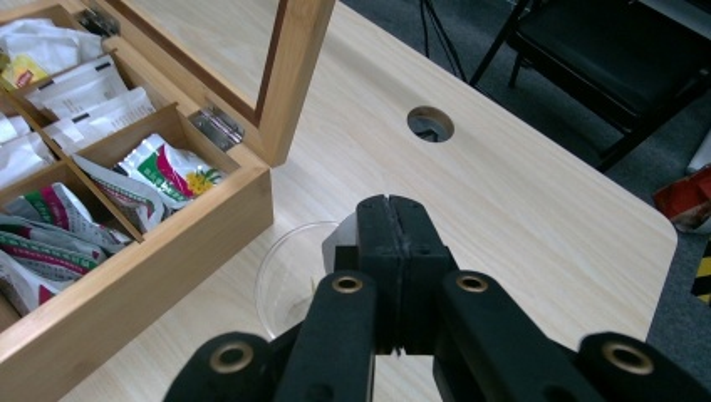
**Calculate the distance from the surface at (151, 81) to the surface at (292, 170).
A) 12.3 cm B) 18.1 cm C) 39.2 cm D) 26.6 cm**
A)

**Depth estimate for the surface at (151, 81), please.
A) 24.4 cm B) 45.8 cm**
A)

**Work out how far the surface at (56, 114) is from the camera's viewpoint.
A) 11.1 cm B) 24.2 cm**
B)

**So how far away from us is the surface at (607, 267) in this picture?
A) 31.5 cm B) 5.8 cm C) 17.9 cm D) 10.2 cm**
A)

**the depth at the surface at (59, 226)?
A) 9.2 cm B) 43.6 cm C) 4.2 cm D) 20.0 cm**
D)

